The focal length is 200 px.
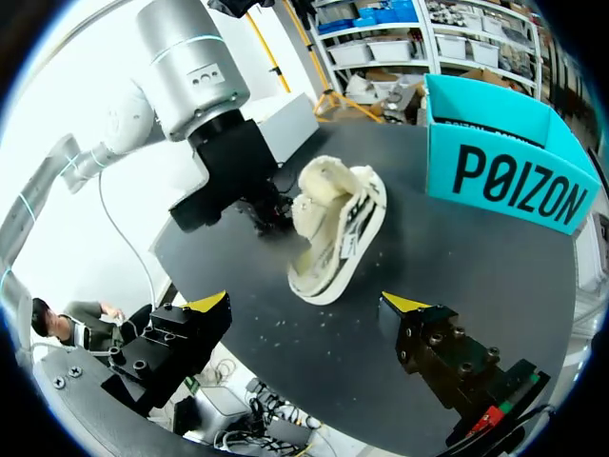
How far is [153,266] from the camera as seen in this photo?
1.324 meters

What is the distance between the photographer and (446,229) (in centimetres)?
27.5

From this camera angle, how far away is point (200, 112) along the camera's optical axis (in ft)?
0.430

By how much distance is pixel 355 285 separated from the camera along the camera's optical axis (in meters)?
0.290

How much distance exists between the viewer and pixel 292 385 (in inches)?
9.01

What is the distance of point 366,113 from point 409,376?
87.76 inches

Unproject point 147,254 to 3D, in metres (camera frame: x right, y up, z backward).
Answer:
(-1.299, -0.233, -1.267)

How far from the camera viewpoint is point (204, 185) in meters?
0.153

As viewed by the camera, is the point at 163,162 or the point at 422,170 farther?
the point at 163,162

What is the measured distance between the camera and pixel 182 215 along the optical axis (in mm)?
154

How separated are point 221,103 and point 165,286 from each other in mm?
1815

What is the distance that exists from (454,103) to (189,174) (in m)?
1.730

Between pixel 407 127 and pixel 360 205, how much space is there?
367mm

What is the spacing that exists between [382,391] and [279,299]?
0.732 feet

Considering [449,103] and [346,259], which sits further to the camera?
[449,103]

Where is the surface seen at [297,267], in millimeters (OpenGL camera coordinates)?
(-13, -61, -297)

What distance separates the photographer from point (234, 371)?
934mm

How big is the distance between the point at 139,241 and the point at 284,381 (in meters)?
1.604

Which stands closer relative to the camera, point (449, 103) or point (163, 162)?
point (449, 103)

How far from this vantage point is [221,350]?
1056 mm

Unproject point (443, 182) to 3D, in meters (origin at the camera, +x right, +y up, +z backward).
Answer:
(0.233, 0.074, -0.276)

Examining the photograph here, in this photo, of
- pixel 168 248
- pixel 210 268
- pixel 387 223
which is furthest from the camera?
pixel 168 248

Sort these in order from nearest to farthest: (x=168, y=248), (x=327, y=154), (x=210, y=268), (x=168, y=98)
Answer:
(x=168, y=98), (x=210, y=268), (x=327, y=154), (x=168, y=248)
